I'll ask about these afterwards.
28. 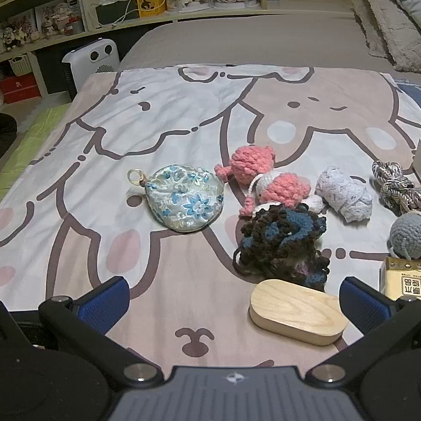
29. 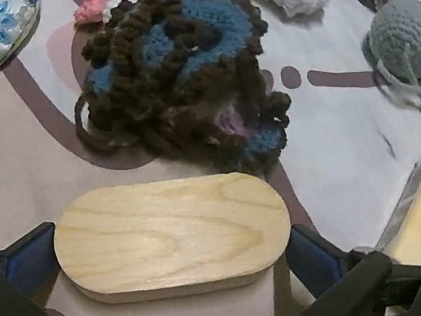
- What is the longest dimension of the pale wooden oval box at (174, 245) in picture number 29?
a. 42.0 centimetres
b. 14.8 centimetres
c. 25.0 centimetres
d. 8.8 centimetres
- d
